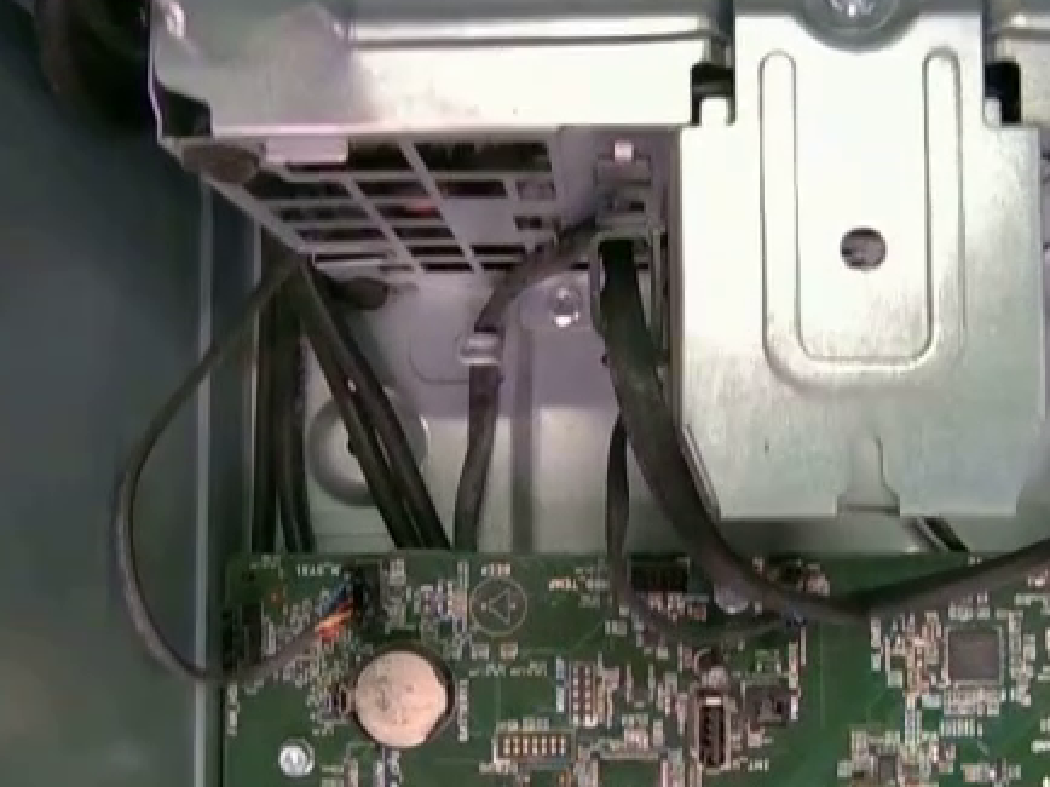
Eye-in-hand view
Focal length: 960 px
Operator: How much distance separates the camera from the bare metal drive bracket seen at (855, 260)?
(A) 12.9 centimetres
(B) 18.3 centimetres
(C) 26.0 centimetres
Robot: (A) 12.9 centimetres
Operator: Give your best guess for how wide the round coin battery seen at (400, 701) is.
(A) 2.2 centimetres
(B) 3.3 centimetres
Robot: (A) 2.2 centimetres
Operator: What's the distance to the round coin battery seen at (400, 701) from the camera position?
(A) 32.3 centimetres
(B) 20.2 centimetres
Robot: (B) 20.2 centimetres
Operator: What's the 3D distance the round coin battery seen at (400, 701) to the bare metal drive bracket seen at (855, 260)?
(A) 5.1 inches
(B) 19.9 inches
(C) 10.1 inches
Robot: (A) 5.1 inches
